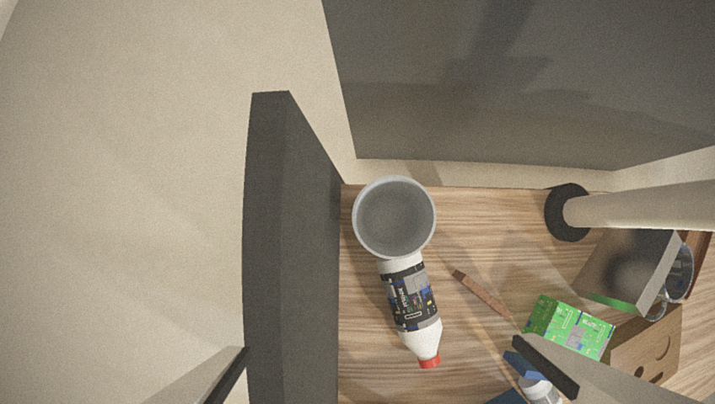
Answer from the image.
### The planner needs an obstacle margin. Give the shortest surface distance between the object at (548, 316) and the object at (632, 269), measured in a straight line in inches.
0.8 inches

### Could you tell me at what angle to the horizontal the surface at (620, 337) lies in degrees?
90 degrees

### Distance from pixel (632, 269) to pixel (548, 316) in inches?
5.3 inches

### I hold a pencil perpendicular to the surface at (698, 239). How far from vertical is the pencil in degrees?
1 degree

